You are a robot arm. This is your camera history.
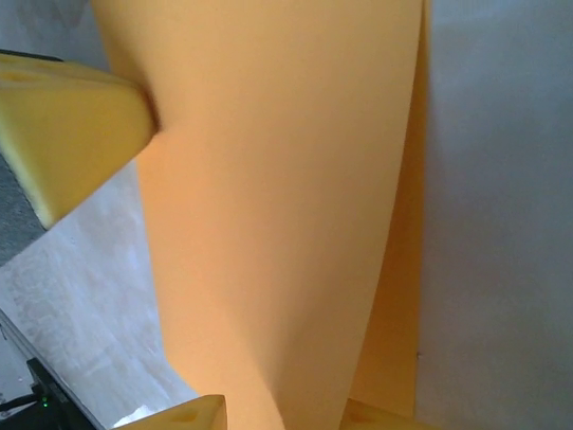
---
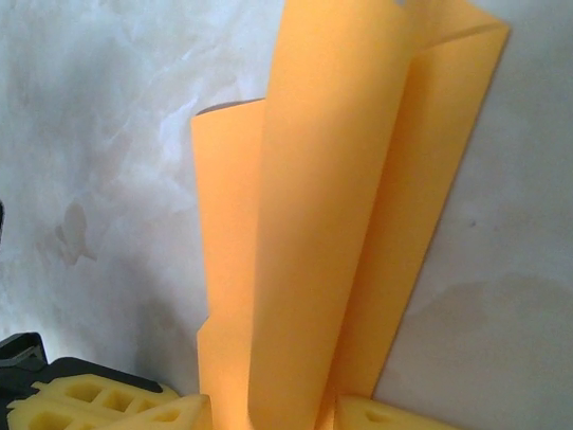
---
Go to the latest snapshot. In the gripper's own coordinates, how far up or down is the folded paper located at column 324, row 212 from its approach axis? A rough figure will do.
Up: 5 centimetres

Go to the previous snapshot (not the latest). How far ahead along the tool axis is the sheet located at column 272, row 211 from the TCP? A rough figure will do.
2 centimetres

